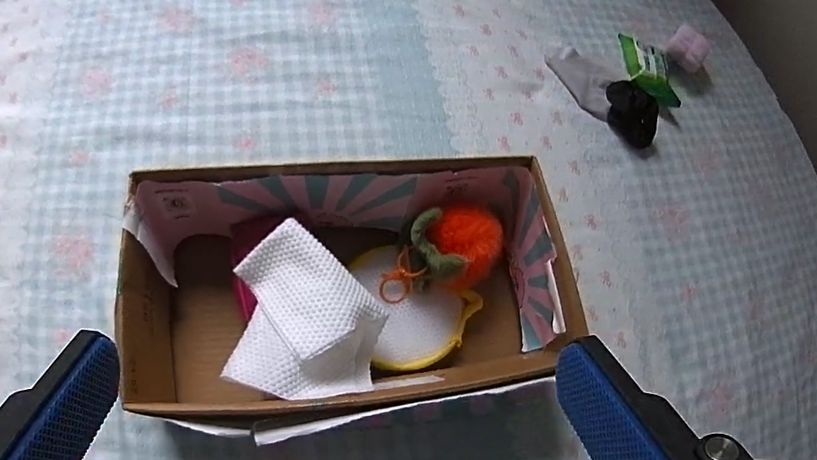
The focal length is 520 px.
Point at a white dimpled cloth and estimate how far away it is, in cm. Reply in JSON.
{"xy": [313, 330], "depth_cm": 33.0}
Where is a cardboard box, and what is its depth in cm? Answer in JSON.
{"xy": [177, 319], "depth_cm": 40.9}
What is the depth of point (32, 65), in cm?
52.7
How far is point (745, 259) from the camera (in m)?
0.455
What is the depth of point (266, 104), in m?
0.517
